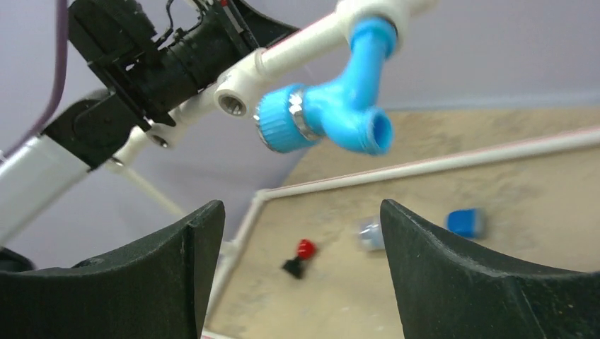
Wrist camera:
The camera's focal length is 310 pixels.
Point (406,94) sits 76.3 centimeters from the camera.
A string stretched from point (388,26) to point (272,221) would measure 65.5 centimeters.
The camera is separated from point (465,139) by 59.2 centimeters.
From where the picture was taken, point (388,26) is about 18.2 centimeters away.
The photo places point (264,258) at a depth of 70.8 centimeters.
When point (3,214) and point (272,221) are compared by distance to the camera, the closer is point (3,214).
